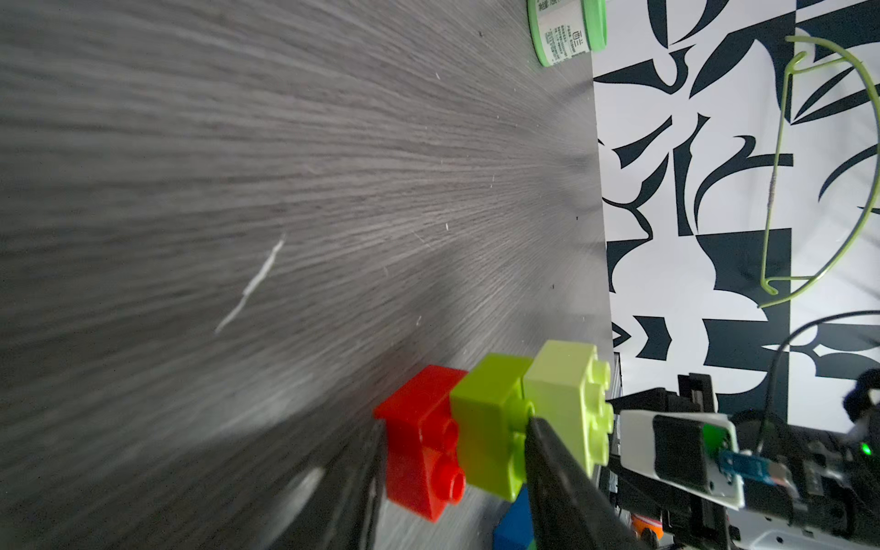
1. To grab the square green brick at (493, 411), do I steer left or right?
right
